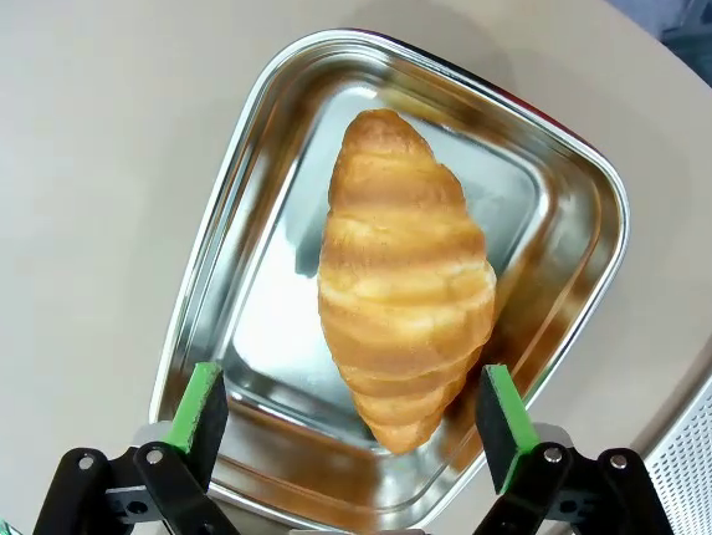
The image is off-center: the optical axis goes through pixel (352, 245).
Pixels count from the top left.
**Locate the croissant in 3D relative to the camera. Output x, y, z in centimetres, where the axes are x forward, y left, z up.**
(14.6, -1.7, -1.0)

